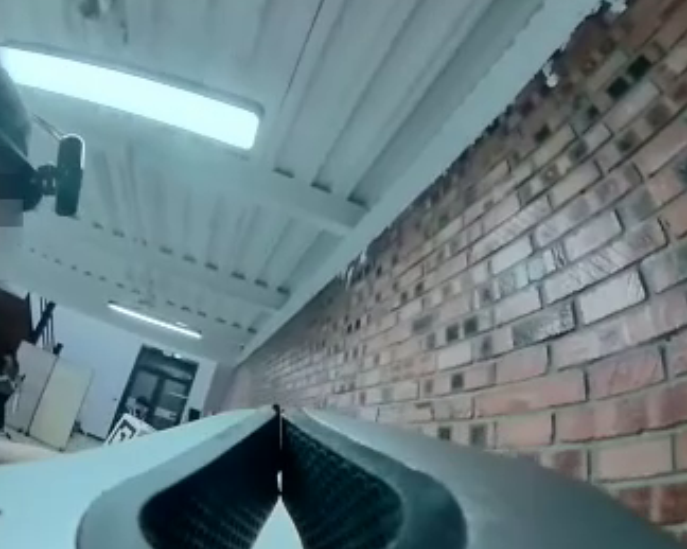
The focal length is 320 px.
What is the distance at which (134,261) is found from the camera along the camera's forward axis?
266.4 cm

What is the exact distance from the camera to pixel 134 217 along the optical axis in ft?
7.504

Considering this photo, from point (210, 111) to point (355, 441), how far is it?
1.158 metres

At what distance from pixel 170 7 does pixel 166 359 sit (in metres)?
5.727

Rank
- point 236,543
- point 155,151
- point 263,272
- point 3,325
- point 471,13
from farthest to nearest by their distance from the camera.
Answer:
point 3,325
point 263,272
point 155,151
point 471,13
point 236,543

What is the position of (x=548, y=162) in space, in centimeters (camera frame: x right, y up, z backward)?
(46.4, 23.9, -65.7)

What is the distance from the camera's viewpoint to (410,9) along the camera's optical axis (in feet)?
3.208

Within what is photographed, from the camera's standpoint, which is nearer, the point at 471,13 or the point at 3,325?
the point at 471,13

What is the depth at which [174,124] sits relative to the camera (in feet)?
3.302

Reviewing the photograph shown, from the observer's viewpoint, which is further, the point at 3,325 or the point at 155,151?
the point at 3,325

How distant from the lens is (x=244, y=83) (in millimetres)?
1277

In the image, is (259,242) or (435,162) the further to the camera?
(259,242)

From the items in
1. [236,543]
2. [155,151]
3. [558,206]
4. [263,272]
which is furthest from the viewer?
[263,272]

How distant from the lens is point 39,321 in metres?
4.910

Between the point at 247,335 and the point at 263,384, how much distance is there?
1971 millimetres

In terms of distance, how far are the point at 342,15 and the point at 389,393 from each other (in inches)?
52.47

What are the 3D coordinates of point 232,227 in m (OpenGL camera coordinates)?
(-0.826, 0.347, -2.276)

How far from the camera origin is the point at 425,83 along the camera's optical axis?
123.5cm

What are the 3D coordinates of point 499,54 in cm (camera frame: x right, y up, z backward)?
(65.0, 84.5, -108.2)

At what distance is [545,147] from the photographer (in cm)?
67.1

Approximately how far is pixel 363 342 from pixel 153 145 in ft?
4.871

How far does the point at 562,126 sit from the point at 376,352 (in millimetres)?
845

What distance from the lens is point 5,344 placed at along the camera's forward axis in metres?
4.657
